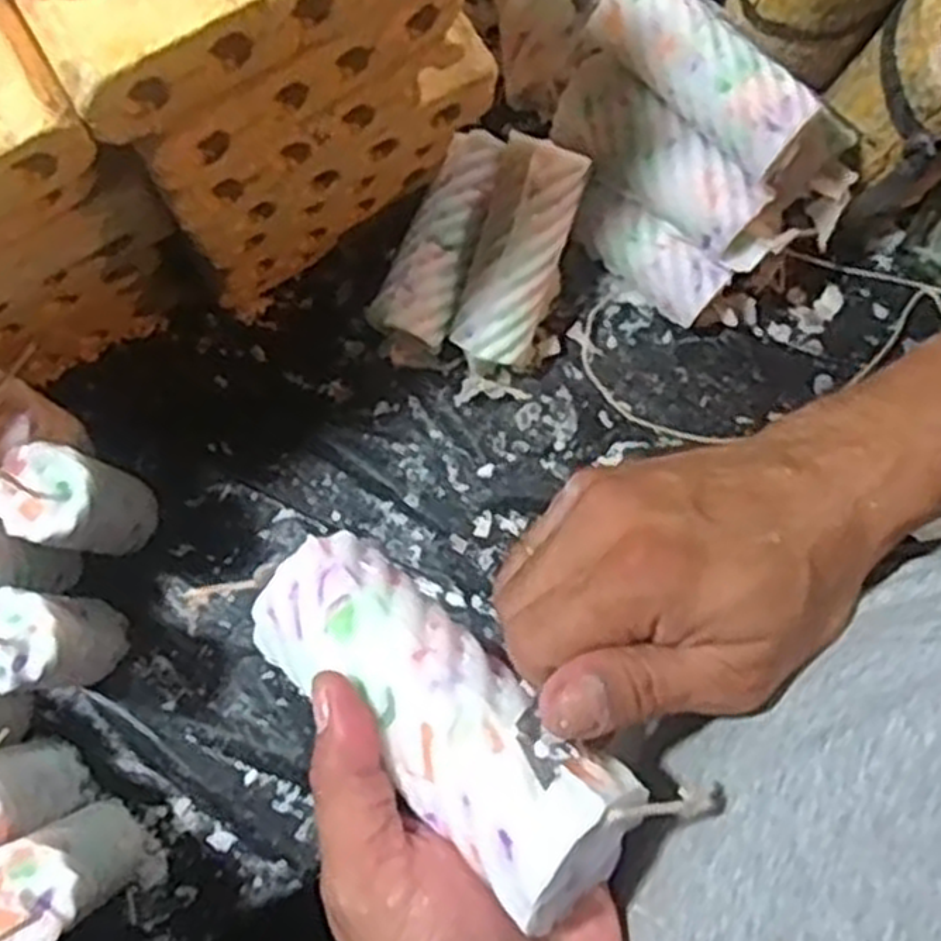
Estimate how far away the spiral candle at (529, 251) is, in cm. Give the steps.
Edge pixels: (550, 141), (484, 368)
Actual span ≈ 14.7 cm
Span in pixels = √((550 − 484)² + (368 − 141)²) = 236 px
Focal length ≈ 1010 px
Depth = focal length × actual span ÷ span in pixels = 1010 × 14.7 ÷ 236 = 62.9 cm
